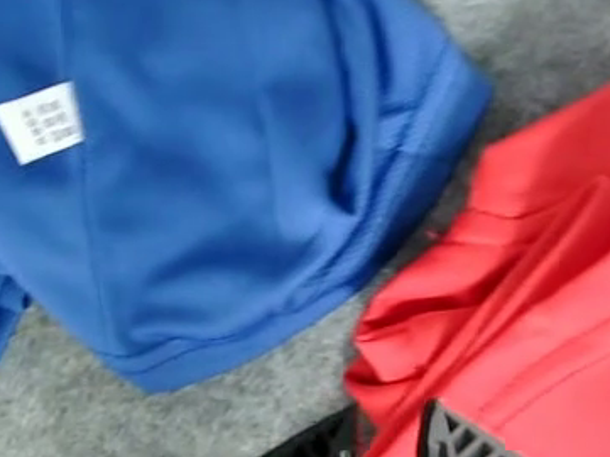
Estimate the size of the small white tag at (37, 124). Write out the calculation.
True size ≈ 1.6 cm
Endpoints: (5, 136), (78, 111)
Apparent size = √((78 - 5)² + (136 - 111)²) = 77 px
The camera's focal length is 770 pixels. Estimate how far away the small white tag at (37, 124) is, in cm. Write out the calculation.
Distance = focal length · true size / apparent size = 770 · 1.6 / 77 = 16.0 cm
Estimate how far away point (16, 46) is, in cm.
16.4
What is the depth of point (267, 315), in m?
0.18
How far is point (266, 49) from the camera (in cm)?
17.0
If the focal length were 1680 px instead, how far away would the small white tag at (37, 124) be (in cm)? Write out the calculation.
Distance = focal length · true size / apparent size = 1680 · 1.6 / 77 = 34.9 cm
